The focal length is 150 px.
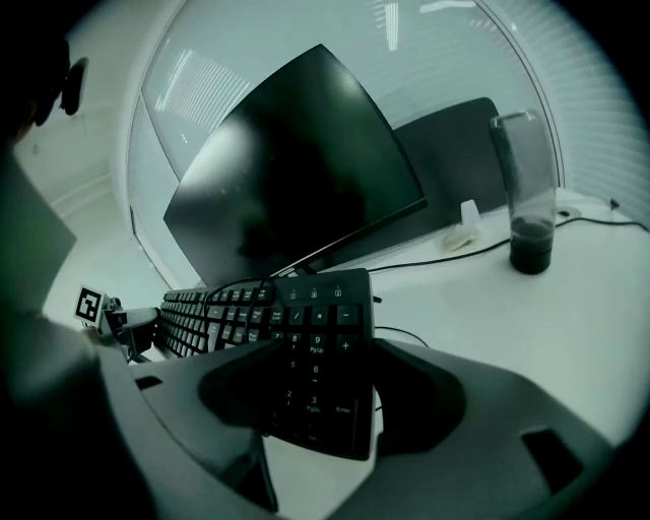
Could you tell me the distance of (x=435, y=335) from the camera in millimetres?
164

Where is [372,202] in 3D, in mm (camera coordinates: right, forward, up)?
(75, 240, 98)

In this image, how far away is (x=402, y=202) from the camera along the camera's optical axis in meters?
0.231

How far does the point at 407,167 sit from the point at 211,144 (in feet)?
1.239

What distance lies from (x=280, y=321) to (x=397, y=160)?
0.877 feet

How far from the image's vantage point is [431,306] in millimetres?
199

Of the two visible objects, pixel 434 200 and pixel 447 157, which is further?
pixel 434 200

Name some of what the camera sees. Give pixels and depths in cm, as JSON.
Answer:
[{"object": "keyboard", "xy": [315, 331], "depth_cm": 9.4}]

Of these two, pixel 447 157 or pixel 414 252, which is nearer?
pixel 447 157

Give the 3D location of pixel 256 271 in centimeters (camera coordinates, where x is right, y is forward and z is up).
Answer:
(-16.8, 34.7, -2.4)

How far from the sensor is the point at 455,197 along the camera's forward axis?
0.256m

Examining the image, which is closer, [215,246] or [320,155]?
[320,155]

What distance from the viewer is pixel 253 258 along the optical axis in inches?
13.06

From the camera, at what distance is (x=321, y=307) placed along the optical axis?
97mm

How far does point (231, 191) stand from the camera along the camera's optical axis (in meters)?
0.268

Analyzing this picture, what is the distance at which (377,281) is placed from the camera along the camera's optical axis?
314mm

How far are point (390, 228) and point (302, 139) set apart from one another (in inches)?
10.48

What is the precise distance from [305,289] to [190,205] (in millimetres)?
411
